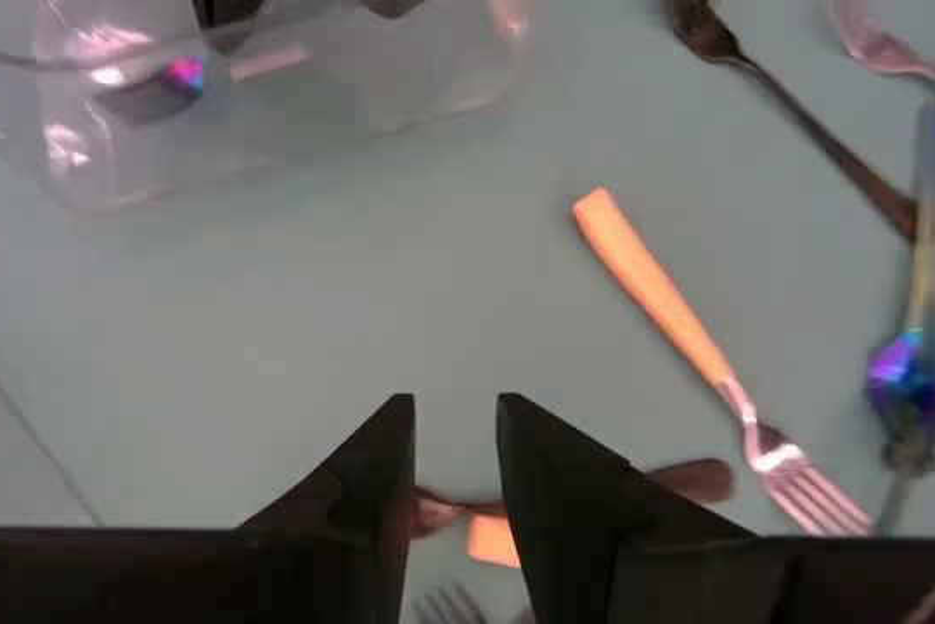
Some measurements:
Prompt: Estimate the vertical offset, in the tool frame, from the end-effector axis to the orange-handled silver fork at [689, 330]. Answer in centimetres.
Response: It's 4.0 cm down.

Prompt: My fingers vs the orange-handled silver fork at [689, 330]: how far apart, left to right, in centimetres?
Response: From here, 12.6 cm right.

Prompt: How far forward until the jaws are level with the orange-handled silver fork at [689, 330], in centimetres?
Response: 15.1 cm along the approach axis.

